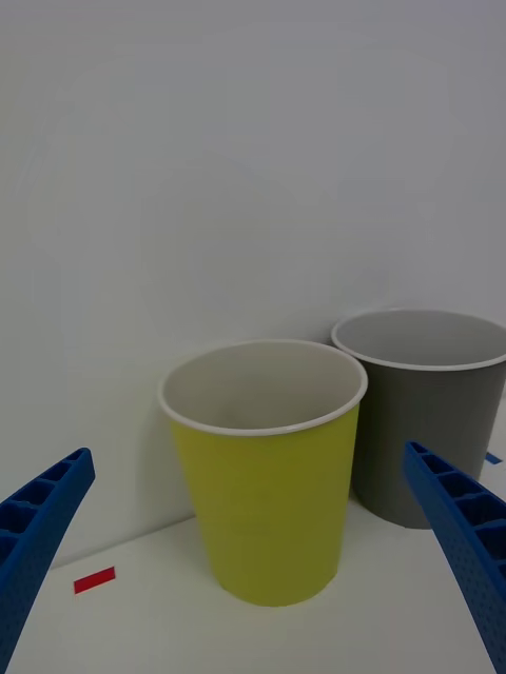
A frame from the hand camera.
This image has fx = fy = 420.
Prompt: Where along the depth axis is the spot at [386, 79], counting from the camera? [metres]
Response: 0.494 m

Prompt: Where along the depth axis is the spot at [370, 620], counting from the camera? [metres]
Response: 0.400 m

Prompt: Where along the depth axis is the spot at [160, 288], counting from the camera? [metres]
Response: 0.440 m

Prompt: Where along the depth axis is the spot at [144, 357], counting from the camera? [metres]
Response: 0.454 m

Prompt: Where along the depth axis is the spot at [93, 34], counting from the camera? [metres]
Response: 0.364 m

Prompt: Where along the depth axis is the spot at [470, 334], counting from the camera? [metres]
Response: 0.535 m

